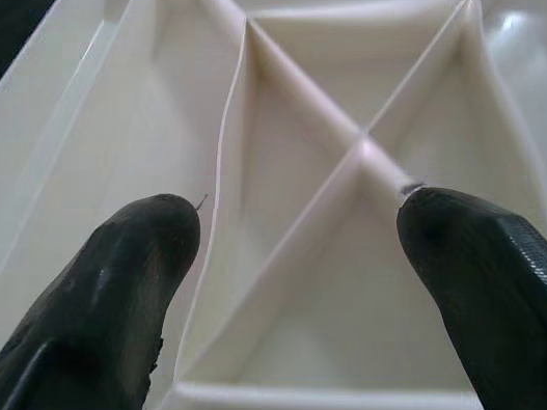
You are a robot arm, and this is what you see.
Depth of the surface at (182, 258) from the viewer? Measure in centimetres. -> The camera is 9 centimetres from the surface at (182, 258).
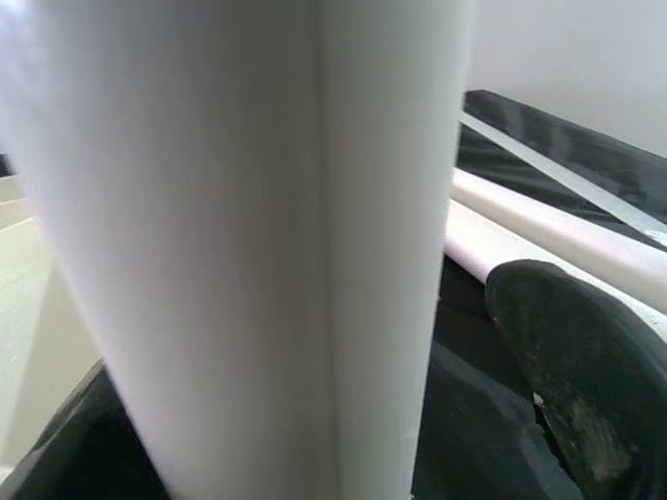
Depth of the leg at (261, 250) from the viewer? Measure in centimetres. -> The camera is 5 centimetres from the leg at (261, 250).
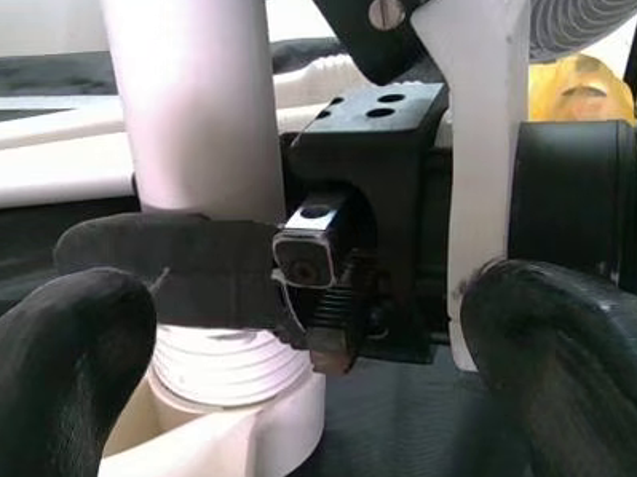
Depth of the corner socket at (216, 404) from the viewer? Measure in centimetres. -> The camera is 19 centimetres from the corner socket at (216, 404).
